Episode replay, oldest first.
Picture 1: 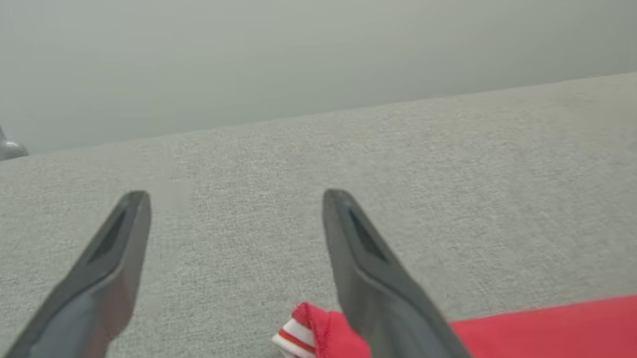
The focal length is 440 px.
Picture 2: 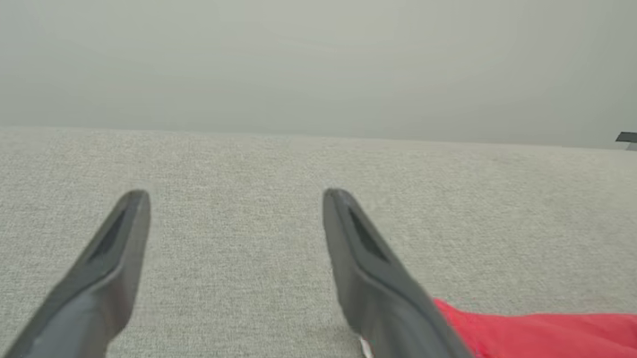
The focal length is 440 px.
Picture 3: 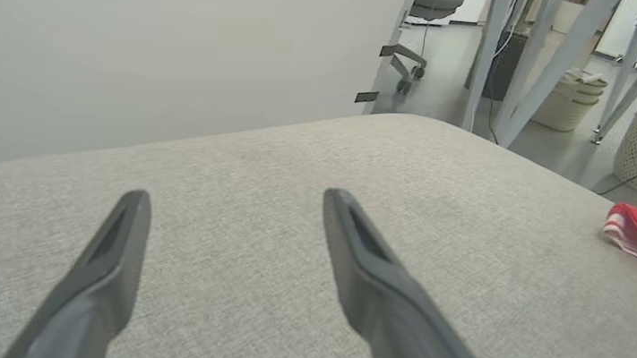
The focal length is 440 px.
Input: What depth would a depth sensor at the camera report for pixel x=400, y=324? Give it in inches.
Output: Roughly 3.0 in.
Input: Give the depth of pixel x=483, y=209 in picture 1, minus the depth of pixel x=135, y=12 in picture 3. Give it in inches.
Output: -6.2 in.
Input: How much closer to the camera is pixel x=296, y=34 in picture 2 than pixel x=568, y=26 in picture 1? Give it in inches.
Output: 4.4 in.
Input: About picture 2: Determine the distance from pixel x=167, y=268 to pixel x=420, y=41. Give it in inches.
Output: Roughly 22.6 in.
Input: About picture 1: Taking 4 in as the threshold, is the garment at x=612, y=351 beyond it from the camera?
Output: Yes.
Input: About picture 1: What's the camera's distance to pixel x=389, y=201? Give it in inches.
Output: Roughly 13.3 in.
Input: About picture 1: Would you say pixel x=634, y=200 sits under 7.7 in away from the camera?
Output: No.
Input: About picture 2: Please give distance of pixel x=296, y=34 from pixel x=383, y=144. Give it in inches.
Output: Roughly 9.9 in.
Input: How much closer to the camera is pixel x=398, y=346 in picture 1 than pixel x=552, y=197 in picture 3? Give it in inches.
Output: 16.0 in.
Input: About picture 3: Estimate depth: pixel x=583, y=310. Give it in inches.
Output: Roughly 12.4 in.
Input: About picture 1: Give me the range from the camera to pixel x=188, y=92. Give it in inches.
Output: Roughly 25.2 in.
